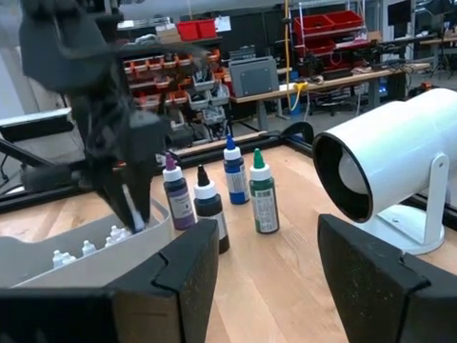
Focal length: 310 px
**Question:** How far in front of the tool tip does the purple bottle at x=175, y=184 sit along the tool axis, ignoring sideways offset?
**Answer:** 32.8 centimeters.

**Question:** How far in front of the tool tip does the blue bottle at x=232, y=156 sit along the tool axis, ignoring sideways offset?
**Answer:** 38.6 centimeters.

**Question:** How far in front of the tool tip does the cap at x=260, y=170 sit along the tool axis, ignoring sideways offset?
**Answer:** 28.8 centimeters.

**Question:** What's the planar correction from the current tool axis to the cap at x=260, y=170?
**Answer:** Right by 1.5 centimeters / down by 8.5 centimeters.

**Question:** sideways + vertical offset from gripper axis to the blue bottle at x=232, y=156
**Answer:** Left by 2.4 centimeters / down by 9.8 centimeters.

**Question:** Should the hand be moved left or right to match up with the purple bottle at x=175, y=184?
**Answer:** Left.

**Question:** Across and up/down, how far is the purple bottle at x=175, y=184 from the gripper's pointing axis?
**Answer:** Left by 10.7 centimeters / down by 12.2 centimeters.

